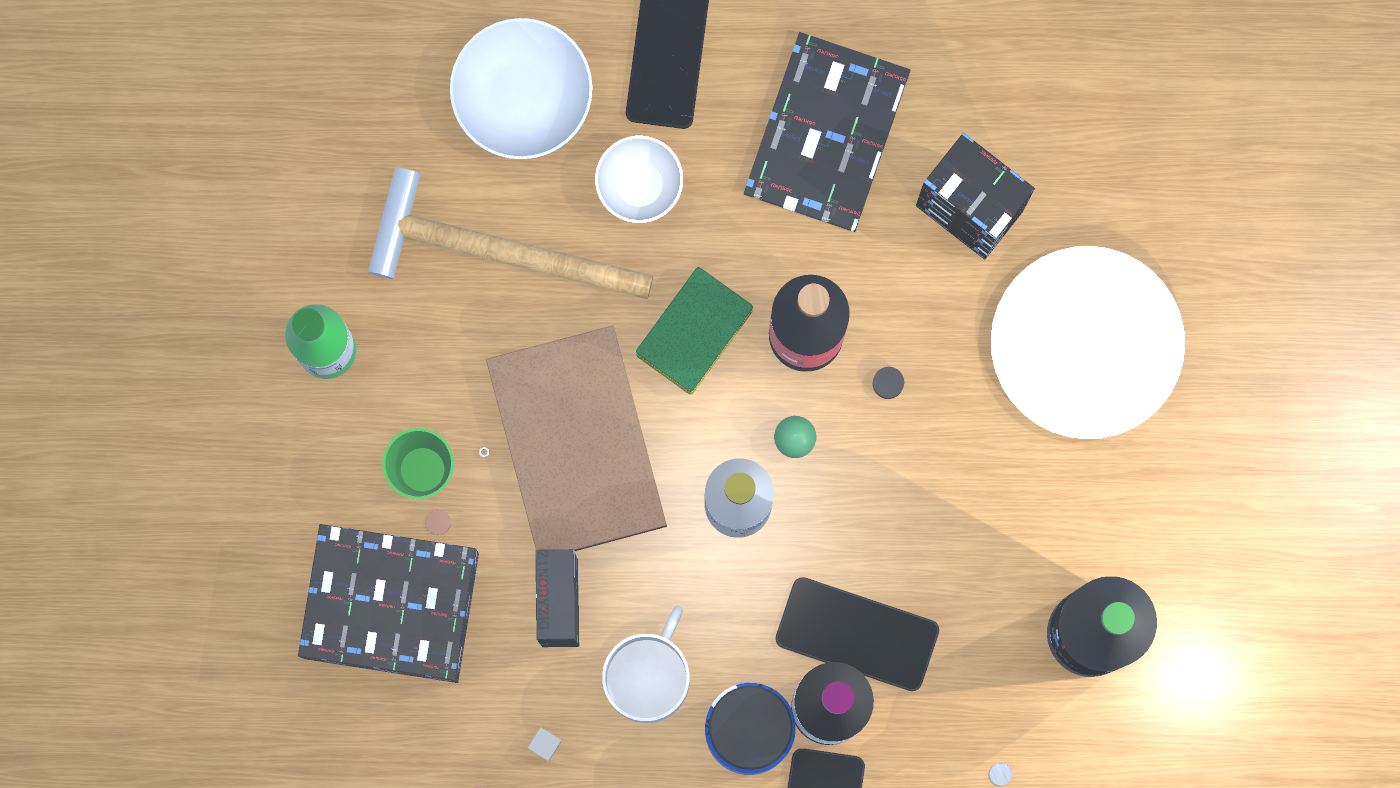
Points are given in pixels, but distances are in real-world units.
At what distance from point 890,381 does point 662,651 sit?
0.36 meters

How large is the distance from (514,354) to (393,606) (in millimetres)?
287

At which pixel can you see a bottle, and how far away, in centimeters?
(808,322), 440.5 centimeters

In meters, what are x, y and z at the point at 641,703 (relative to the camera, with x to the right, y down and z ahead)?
(-0.059, 0.311, 4.606)

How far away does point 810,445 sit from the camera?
181.18 inches

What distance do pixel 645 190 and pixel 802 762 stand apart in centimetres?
60.1

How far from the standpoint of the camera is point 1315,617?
15.153 feet

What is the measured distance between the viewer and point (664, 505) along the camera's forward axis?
462.9 centimetres

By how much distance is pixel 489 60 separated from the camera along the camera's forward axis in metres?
4.67

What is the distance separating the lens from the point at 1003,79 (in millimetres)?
4672

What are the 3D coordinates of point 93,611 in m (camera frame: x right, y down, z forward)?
(-0.611, 0.219, 4.618)

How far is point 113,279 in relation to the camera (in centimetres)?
465.2

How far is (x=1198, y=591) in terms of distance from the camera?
462.1 cm

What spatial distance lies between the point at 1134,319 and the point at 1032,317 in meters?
0.10

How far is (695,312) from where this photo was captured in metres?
4.61

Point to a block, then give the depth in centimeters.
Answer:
[544, 744], 458.1 centimeters
